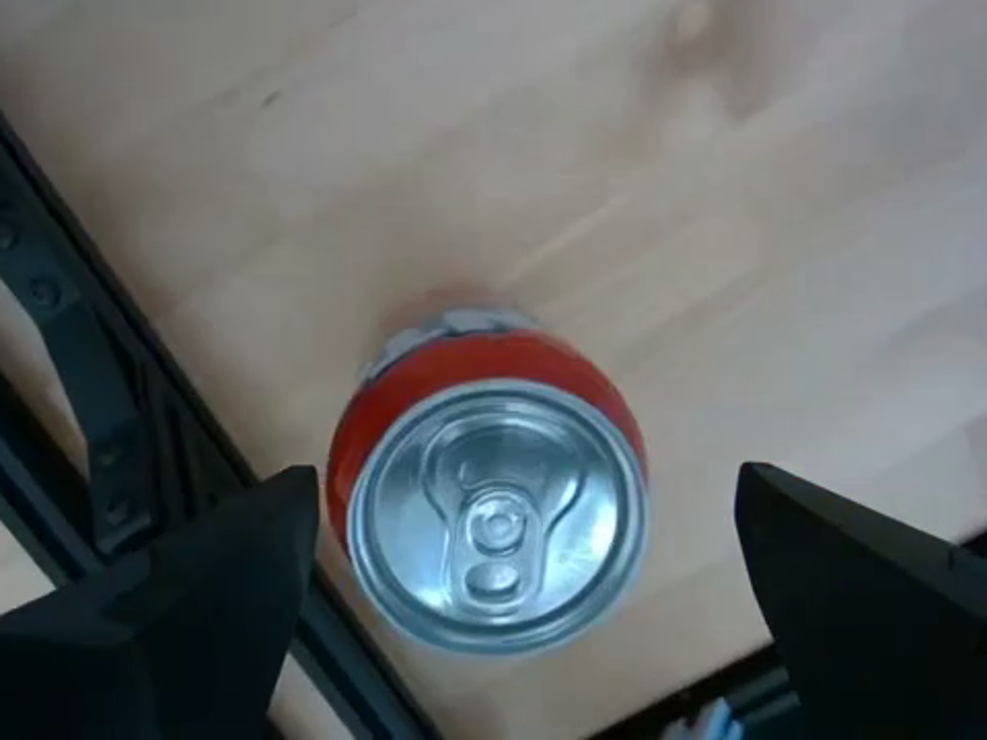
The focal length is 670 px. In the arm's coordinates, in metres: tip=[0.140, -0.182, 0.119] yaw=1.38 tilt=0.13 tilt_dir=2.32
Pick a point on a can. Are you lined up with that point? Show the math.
Can: pixel (488, 494)
Where the gripper would land: (503, 473)
Gap right in the image ≈ -0.002 m
Gap up in the image ≈ -0.004 m
Image right, in the arm's axes = (cos(yaw), sin(yaw)) = (cos(1.38), sin(1.38)) = (0.190, 0.982)
Image up, in the arm's axes = (-sin(yaw), cos(yaw)) = (-0.982, 0.190)
Move = gap right * image right + gap up * image up = -0.002 * (0.190, 0.982) + (-0.004) * (-0.982, 0.190) = (0.004, -0.003) m
Goal = tip + move = (0.140, -0.182) + (0.004, -0.003) = (0.144, -0.185) m
Distance to move = sqrt(0.004^2 + (-0.003)^2) = 0.005 m
Lined up (within 0.02 m)? 0.005 < 0.02, so yes
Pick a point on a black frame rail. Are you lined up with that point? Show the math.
Black frame rail: pixel (167, 463)
Where the gripper would land: (503, 473)
Gap right in the image ≈ -0.087 m
Gap up in the image ≈ -0.026 m
Image right, in the arm's axes = (cos(yaw), sin(yaw)) = (cos(1.38), sin(1.38)) = (0.190, 0.982)
Image up, in the arm's axes = (-sin(yaw), cos(yaw)) = (-0.982, 0.190)
Move = gap right * image right + gap up * image up = -0.087 * (0.190, 0.982) + (-0.026) * (-0.982, 0.190) = (0.009, -0.090) m
Goal = tip + move = (0.140, -0.182) + (0.009, -0.090) = (0.149, -0.272) m
Distance to move = sqrt(0.009^2 + (-0.090)^2) = 0.090 m
Lined up (within 0.02 m)? 0.090 >= 0.02, so no
